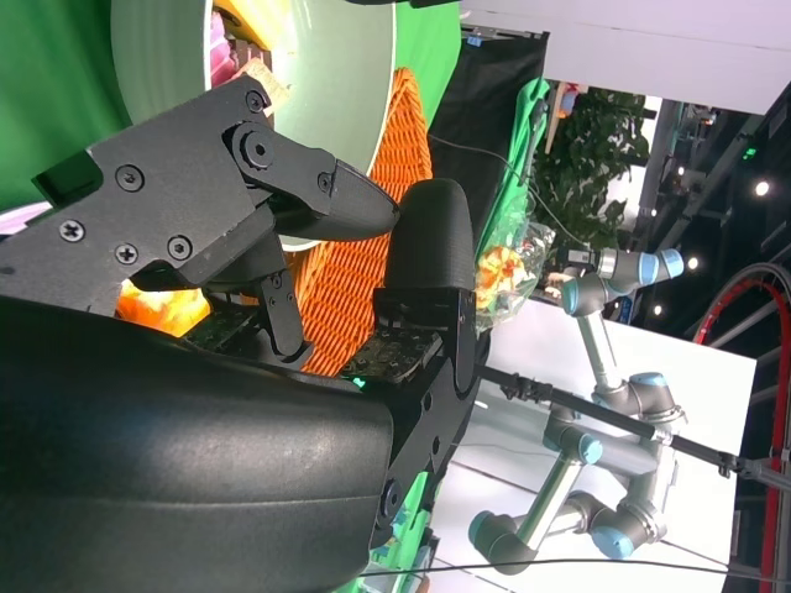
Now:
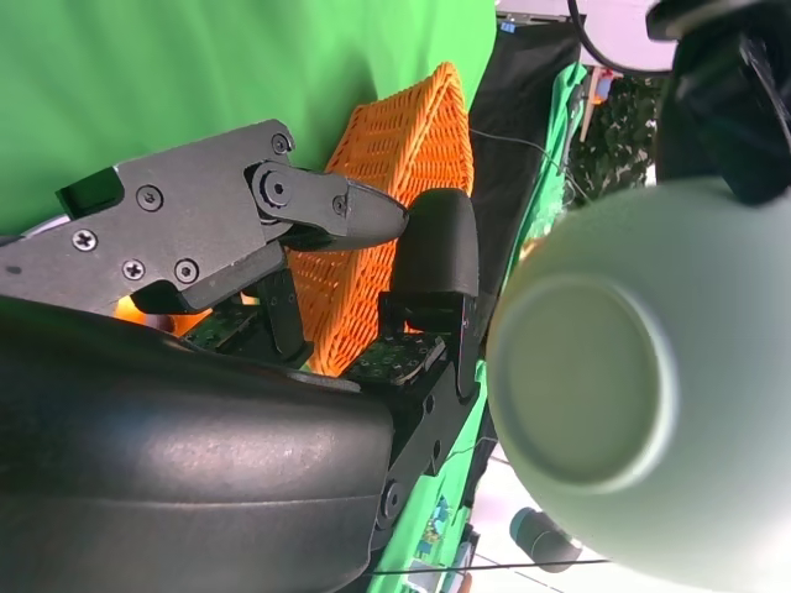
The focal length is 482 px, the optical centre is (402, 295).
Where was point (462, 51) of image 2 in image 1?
[426, 61]
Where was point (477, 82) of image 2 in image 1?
[441, 93]
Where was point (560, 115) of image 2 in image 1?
[523, 128]
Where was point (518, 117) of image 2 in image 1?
[482, 128]
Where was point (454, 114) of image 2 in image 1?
[412, 118]
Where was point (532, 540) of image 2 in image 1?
[490, 542]
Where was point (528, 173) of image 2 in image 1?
[491, 182]
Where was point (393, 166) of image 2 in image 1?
hidden
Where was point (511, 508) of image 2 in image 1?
[471, 511]
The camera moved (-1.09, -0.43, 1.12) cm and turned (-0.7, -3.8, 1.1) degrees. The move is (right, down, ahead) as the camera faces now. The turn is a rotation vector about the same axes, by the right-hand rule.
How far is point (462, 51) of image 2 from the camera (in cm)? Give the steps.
Same point in image 1: (426, 61)
Lens distortion: small
Corrected for the turn = (426, 61) rotated by (0.7, 3.8, -1.1) degrees = (454, 52)
Shift in x = 454 - 462 = -8 px, too small to triangulate
Depth by eye ~ 65.4 cm
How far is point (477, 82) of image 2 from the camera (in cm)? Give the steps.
Same point in image 1: (441, 93)
Lens distortion: small
Corrected for the turn = (441, 93) rotated by (0.7, 3.8, -1.1) degrees = (470, 83)
Shift in x = 470 - 477 = -7 px, too small to triangulate
Depth by eye ~ 75.3 cm
